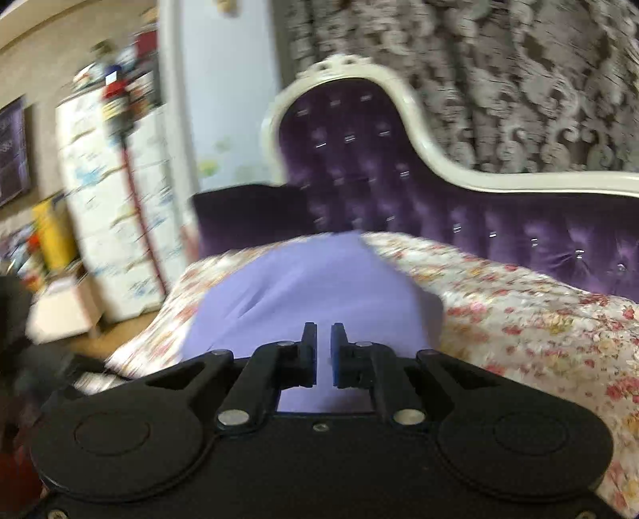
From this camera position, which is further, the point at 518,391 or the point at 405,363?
the point at 405,363

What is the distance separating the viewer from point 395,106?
2.117 feet

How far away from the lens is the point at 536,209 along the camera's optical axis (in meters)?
0.408

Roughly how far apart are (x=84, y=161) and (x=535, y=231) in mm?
1563

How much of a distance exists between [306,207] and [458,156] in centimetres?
42.7

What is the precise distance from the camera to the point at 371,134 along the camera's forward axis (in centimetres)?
68.9

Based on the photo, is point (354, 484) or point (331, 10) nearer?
point (354, 484)

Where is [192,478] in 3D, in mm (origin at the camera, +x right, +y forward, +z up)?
(-23, 37, -37)

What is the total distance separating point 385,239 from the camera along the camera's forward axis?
64.9 cm

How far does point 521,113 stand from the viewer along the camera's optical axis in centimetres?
39.7

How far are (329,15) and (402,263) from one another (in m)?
0.773

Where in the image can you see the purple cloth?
[304,288]

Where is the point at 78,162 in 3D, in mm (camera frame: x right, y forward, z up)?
(-1092, 921, 444)

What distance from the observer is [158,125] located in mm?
994

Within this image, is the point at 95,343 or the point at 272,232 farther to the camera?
the point at 95,343

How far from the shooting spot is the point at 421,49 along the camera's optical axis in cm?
50.5

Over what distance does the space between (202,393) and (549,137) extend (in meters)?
0.571

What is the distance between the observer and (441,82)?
1.676 feet
